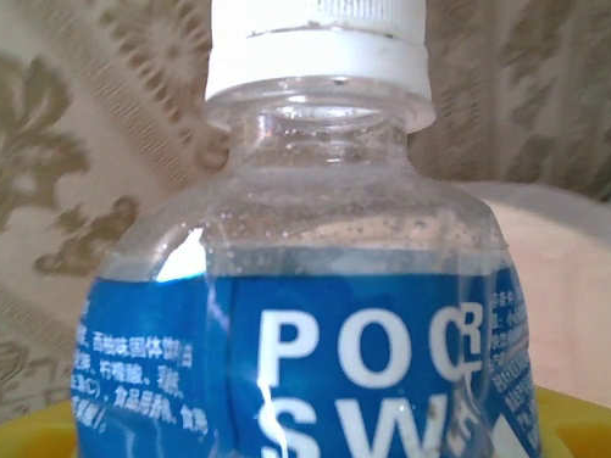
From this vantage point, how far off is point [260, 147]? 7.7 centimetres
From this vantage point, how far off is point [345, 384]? 5.0 centimetres
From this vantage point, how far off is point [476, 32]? 26.7 centimetres
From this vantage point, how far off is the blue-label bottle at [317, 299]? 5.3 centimetres
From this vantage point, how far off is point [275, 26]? 7.8 centimetres
